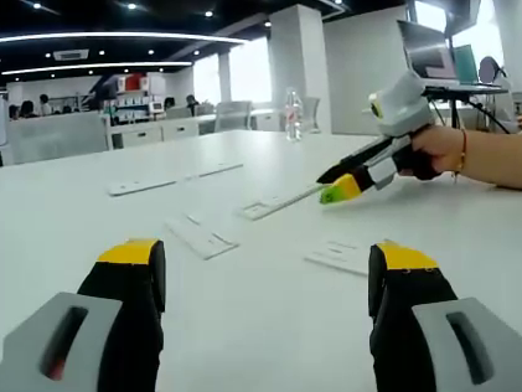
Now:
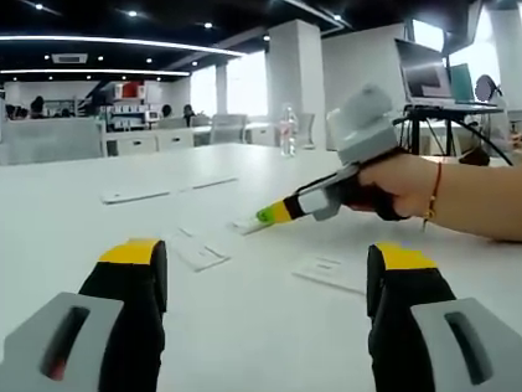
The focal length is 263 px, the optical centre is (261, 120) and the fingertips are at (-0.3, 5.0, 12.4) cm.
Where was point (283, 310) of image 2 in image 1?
[294, 295]
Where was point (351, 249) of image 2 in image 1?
[363, 231]
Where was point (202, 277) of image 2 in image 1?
[210, 265]
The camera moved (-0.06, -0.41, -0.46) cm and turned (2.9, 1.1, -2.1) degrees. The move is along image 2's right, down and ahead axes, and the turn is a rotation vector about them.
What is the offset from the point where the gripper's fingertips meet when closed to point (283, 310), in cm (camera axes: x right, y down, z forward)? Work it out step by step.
Same point in image 1: (294, 295)
Lens distortion: too large to triangulate
Depth ~ 15.1 cm
Right of the camera ~ 1.6 cm
Down from the camera ~ 13.5 cm
Offset = (right, down, depth) - fingertips = (1.6, 13.5, 15.1) - (-0.3, 5.0, 12.4) = (1.9, 8.5, 2.7) cm
Between the fingers? no
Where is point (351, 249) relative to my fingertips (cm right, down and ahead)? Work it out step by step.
Same point in image 1: (363, 231)
Lens distortion: too large to triangulate
Depth ~ 23.2 cm
Right of the camera ~ 9.1 cm
Down from the camera ~ 13.1 cm
Offset = (right, down, depth) - fingertips = (9.1, 13.1, 23.2) - (-0.3, 5.0, 12.4) = (9.4, 8.1, 10.8) cm
Between the fingers? no
